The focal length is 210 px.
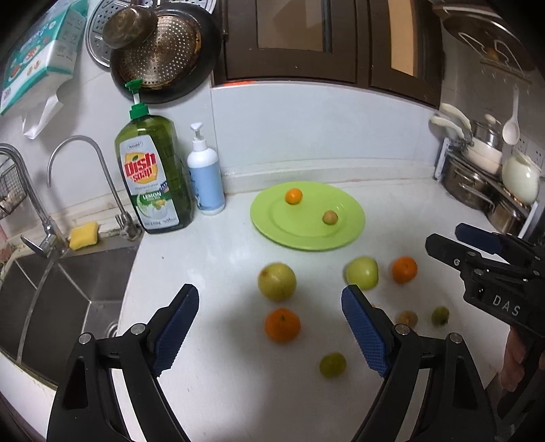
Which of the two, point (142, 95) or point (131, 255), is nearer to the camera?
point (142, 95)

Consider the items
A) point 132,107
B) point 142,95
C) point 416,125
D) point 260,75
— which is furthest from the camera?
point 416,125

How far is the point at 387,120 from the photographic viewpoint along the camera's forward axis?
0.437m

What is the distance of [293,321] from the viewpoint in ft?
0.689

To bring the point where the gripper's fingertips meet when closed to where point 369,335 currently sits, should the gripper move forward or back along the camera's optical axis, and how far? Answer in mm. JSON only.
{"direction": "back", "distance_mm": 58}

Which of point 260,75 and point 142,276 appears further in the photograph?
point 260,75

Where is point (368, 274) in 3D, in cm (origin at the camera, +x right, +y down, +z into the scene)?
(12.7, 5.6, 24.3)

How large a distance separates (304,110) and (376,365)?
466 mm

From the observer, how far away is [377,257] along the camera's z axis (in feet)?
1.040

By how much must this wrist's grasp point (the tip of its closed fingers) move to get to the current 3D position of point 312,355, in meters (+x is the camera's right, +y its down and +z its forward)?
(0.050, 0.108, 0.075)

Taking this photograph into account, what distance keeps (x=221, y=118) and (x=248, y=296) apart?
348 mm

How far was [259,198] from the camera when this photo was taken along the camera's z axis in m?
0.428

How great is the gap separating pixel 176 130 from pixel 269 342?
42.1 centimetres

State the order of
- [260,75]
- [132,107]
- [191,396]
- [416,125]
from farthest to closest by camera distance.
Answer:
[416,125] > [260,75] > [132,107] > [191,396]

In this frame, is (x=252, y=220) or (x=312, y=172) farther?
(x=312, y=172)

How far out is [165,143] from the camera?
0.939ft

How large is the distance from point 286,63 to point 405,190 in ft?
1.509

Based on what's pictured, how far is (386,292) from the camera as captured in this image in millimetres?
262

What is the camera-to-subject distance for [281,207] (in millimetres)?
423

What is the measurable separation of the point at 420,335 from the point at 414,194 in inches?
16.72

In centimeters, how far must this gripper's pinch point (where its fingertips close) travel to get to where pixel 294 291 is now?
13.9

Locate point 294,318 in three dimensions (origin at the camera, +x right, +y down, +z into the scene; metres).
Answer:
(0.027, 0.096, 0.214)

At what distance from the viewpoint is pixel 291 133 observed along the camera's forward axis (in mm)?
431

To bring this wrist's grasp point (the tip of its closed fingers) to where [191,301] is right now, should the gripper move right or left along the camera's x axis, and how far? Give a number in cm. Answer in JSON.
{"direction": "left", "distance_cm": 4.1}

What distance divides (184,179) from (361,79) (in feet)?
1.698

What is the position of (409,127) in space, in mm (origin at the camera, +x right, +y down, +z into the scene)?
(409, -305, 455)

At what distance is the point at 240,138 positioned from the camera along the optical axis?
417mm
